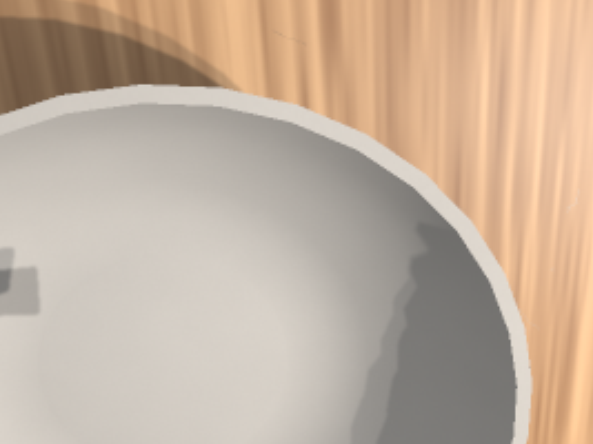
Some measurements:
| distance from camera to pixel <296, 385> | 184 millimeters. |
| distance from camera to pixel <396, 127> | 170 millimeters. |
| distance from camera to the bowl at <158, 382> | 177 millimeters. |
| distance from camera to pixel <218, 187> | 156 millimeters. |
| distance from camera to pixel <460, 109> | 171 millimeters. |
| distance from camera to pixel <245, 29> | 157 millimeters. |
